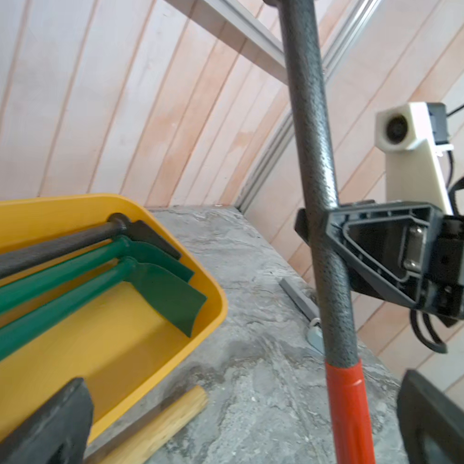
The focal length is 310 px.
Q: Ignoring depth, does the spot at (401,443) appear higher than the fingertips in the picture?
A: no
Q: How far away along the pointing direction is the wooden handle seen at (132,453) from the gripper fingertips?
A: approx. 9.4 cm
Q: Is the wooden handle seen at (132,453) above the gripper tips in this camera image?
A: no
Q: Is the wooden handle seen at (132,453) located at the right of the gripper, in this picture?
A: no
